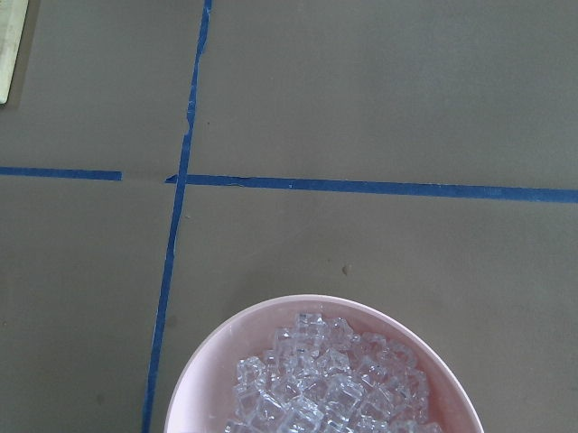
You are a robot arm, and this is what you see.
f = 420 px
i need the depth for point column 558, row 62
(in meters) Roughly is fine. Return JSON. -> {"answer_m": 0.33}
distance camera point column 473, row 417
(in meters) Roughly is fine. Return JSON. -> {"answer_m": 0.23}
Measure the straight-line distance from point column 491, row 61 to point column 114, row 17. (in meters) Roughly is fine. Return JSON. -> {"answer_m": 0.40}
